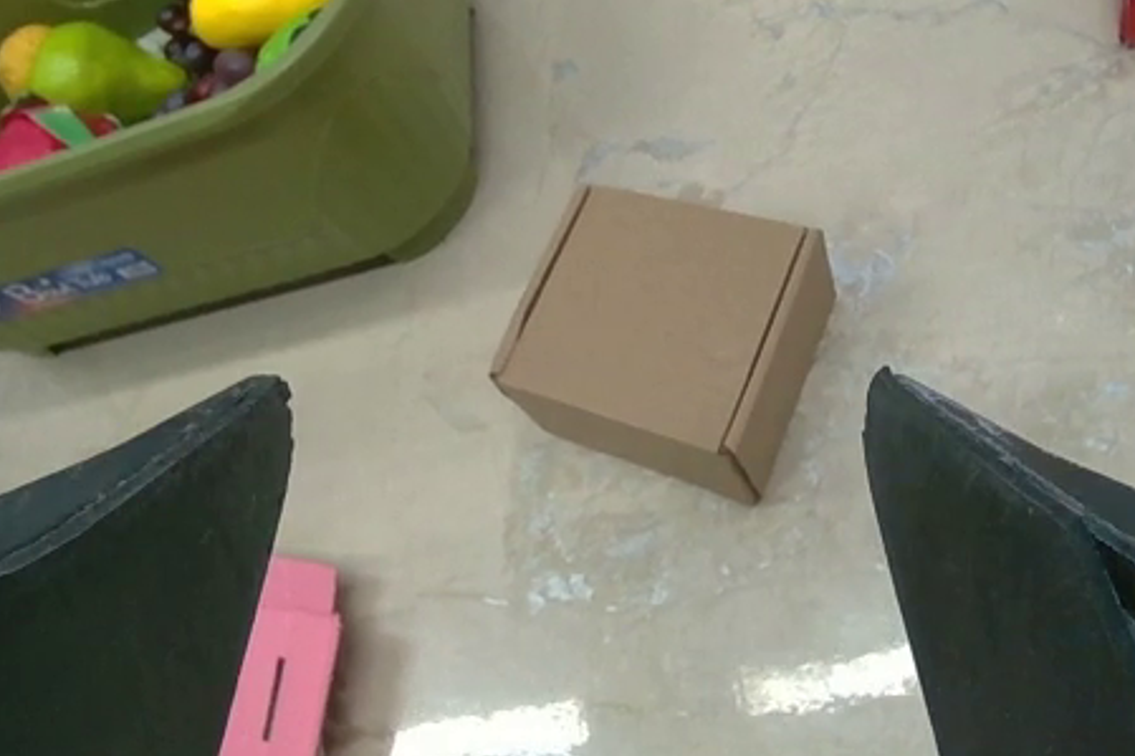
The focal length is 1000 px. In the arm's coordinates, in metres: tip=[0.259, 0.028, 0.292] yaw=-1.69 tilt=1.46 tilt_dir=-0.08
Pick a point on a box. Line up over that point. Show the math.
Box: pixel (666, 335)
Spot straight below the gripper: (840, 706)
Offset right in the image ≈ -0.041 m
Offset up in the image ≈ 0.132 m
Image right, in the arm's axes = (cos(yaw), sin(yaw)) = (cos(-1.69), sin(-1.69)) = (-0.119, -0.993)
Image up, in the arm's axes = (-sin(yaw), cos(yaw)) = (0.993, -0.119)
Move = offset right × image right + offset up × image up = -0.041 × (-0.119, -0.993) + 0.132 × (0.993, -0.119) = (0.136, 0.025) m
Target = tip + move = (0.259, 0.028) + (0.136, 0.025) = (0.395, 0.053) m
Length of the move = √(0.136² + 0.025²) = 0.138 m
Lined up to begin with (within 0.02 m)? 0.138 ≥ 0.02, so no
